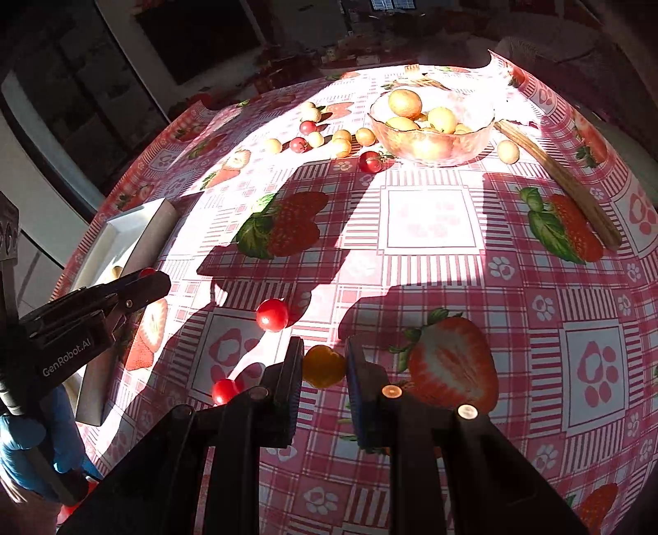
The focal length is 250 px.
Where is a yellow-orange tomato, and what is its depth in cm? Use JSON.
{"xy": [324, 366], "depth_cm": 11.1}
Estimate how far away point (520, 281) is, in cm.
13.0
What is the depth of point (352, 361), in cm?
10.0
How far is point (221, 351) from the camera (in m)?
0.17
